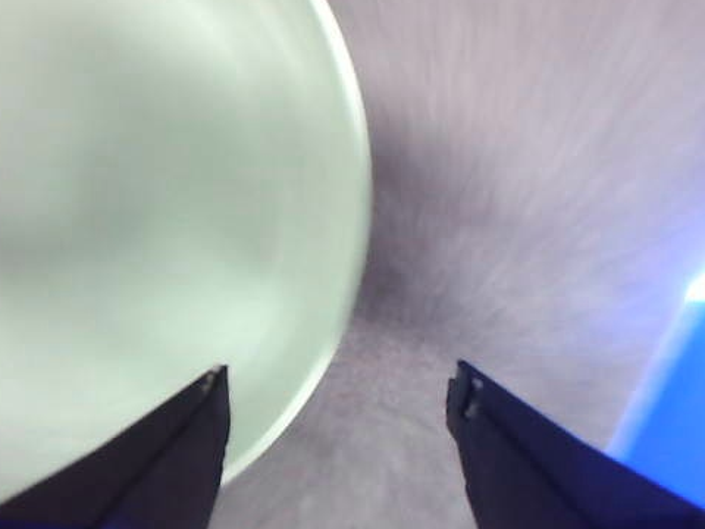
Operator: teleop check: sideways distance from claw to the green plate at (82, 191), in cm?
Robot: left: 7.6 centimeters
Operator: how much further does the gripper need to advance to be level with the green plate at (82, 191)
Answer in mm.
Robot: 77 millimeters
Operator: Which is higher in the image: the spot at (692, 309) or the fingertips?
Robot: the spot at (692, 309)
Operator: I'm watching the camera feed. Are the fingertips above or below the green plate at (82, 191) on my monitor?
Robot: below
